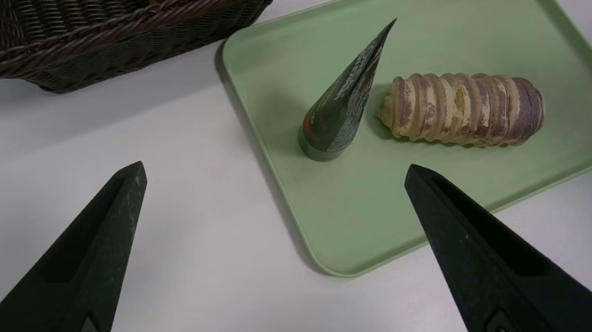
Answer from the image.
### In the real world, how wide is the striped bread loaf located at (x=462, y=109)? [inches] Just the number.
2.6

### How long is the striped bread loaf located at (x=462, y=109) from one end to the other? [inches] Just the number.
5.9

### Report the point-to-point distance between the striped bread loaf located at (x=462, y=109) and the dark green-black tube located at (x=342, y=107). [inches] Just the number.
6.1

